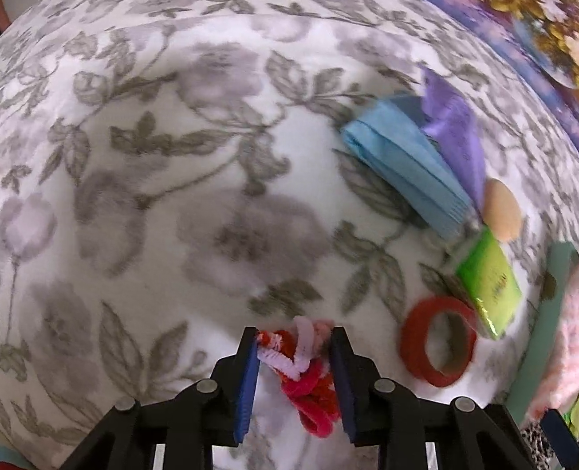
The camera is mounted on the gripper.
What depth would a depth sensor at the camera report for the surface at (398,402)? 6.2 cm.
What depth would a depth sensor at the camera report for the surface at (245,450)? 11.3 cm.
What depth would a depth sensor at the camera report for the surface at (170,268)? 12.8 cm.
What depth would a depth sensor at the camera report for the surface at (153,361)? 11.6 cm.
